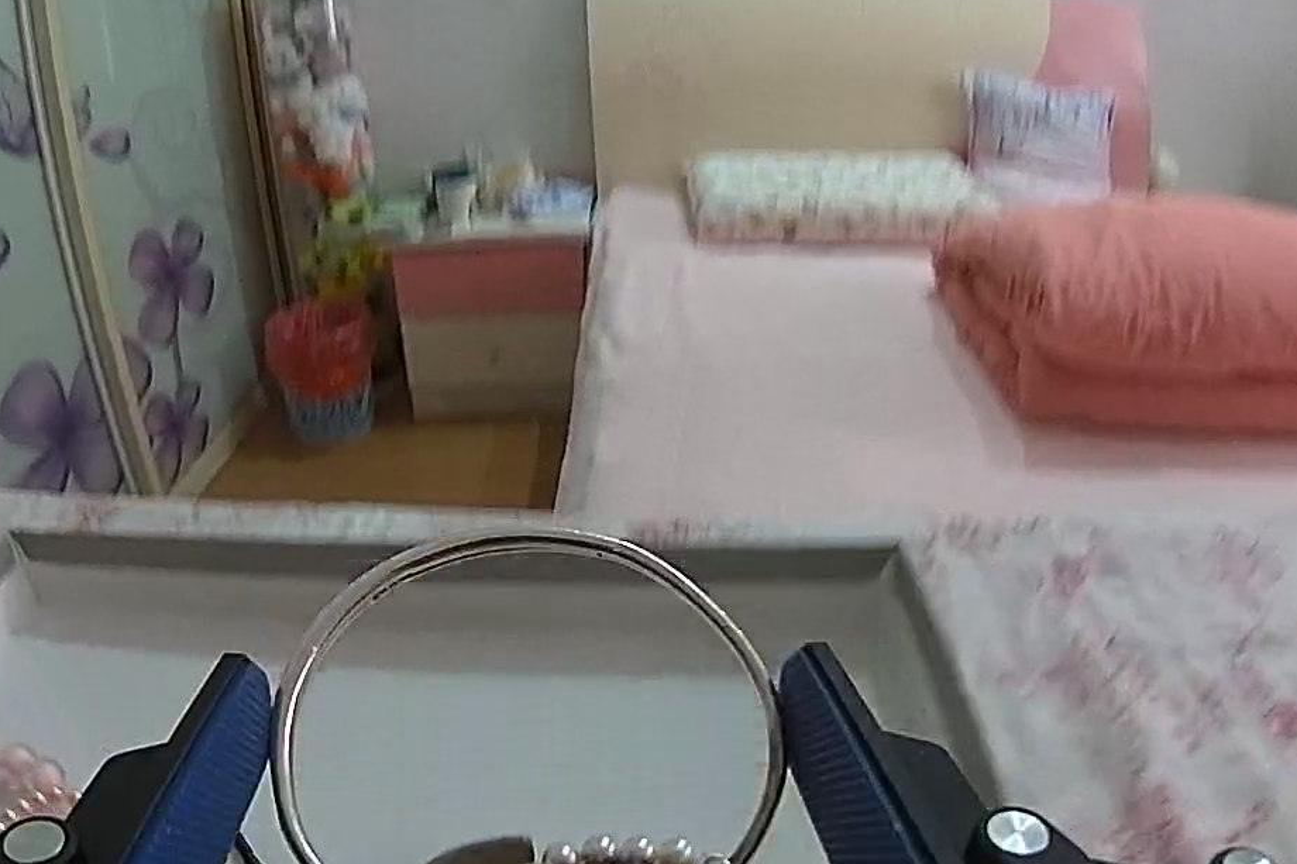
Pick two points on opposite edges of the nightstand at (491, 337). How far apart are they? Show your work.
Actual size ≈ 45.2 cm
Opposite edges: (488, 223), (494, 415)
Apparent size = √((494 - 488)² + (415 - 223)²) = 192 px
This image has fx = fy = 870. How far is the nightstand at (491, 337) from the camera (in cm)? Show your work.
Distance from the camera = focal length × actual size / apparent size = 870 × 45.2 / 192 = 204.8 cm
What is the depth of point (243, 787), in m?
0.102
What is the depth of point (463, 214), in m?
1.952
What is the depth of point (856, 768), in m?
0.088
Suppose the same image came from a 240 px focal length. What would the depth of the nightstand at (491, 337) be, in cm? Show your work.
Distance from the camera = focal length × actual size / apparent size = 240 × 45.2 / 192 = 56.5 cm
